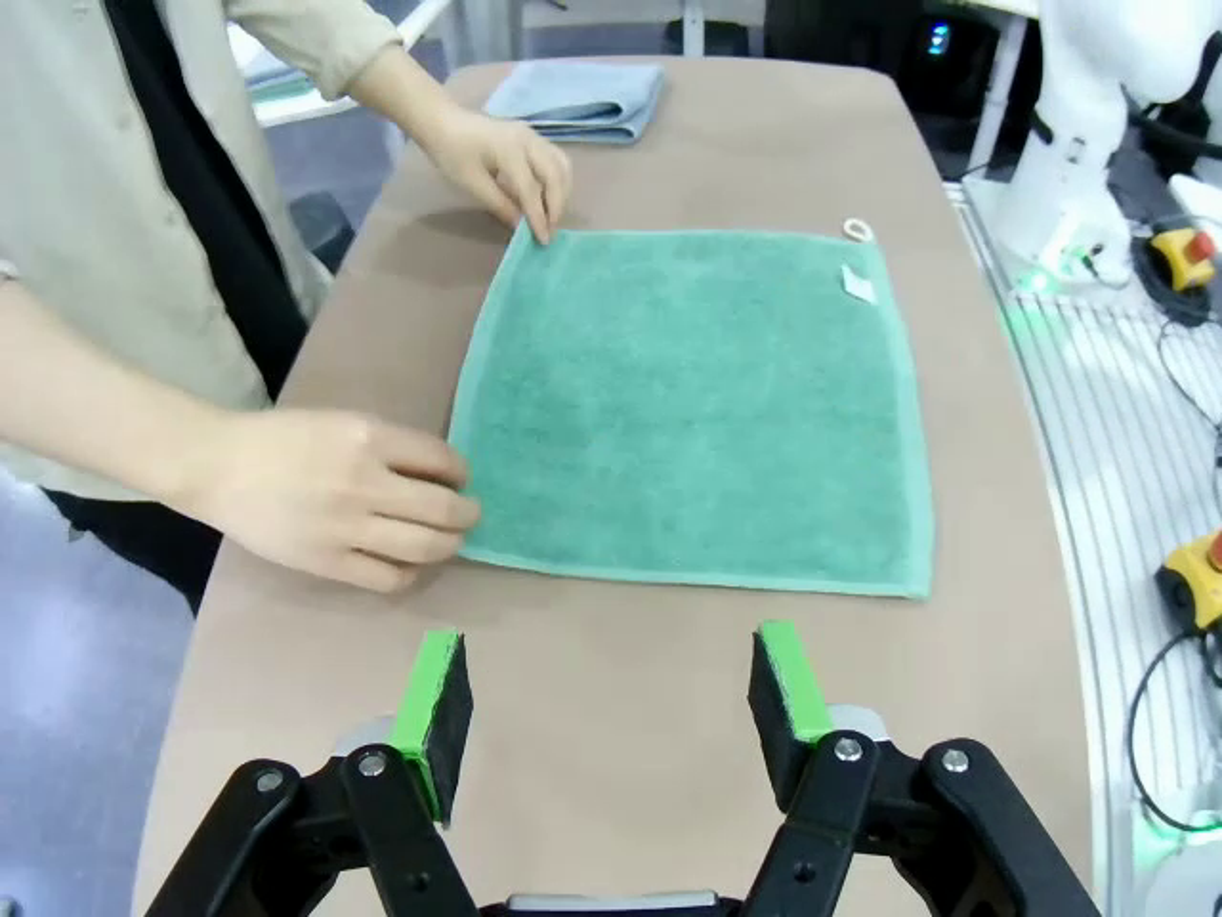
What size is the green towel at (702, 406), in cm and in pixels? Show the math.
Actual size ≈ 34.2 cm
Edge pixels: (456, 393), (920, 419)
Size in pixels = √((920 - 456)² + (419 - 393)²) = 465 px
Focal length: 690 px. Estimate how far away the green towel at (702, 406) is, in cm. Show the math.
Distance = focal length × actual size / size in pixels = 690 × 34.2 / 465 = 50.7 cm
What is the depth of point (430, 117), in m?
0.538
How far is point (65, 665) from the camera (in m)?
1.337
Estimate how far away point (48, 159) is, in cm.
30.2
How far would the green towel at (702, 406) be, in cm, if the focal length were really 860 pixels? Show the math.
Distance = focal length × actual size / size in pixels = 860 × 34.2 / 465 = 63.3 cm
